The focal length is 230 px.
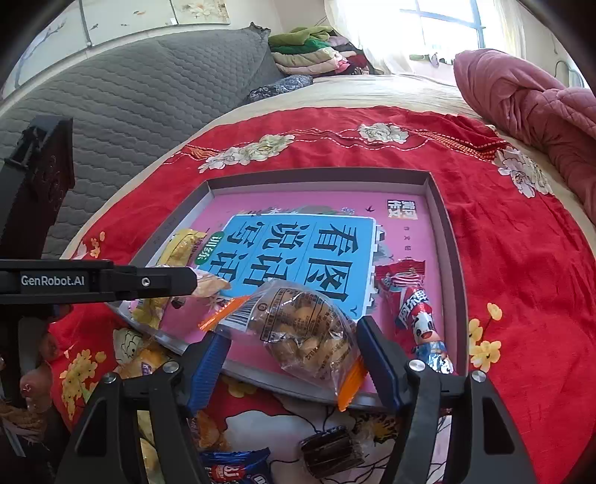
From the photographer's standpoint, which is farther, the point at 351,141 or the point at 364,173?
the point at 351,141

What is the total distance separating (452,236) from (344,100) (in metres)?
0.684

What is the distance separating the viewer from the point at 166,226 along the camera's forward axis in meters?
0.253

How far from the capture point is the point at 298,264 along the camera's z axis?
0.194m

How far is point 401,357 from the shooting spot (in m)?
0.078

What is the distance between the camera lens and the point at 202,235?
9.12 inches

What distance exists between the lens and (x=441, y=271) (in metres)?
0.151

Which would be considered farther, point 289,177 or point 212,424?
point 289,177

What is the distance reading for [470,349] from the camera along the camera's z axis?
0.370 ft

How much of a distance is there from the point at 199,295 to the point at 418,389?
167mm

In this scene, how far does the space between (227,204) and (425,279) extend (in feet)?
0.832

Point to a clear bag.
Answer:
(301, 331)

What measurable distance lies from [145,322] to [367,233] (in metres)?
0.219

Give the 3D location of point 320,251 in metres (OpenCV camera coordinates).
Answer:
(0.022, -0.008, 0.200)

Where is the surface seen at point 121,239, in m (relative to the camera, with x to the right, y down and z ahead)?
(-0.296, -0.036, 0.306)

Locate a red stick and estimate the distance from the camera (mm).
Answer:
(417, 312), 109 mm

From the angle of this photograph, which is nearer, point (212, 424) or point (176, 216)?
point (212, 424)

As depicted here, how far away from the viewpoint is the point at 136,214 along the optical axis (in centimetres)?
33.0

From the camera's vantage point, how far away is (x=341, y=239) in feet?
0.669
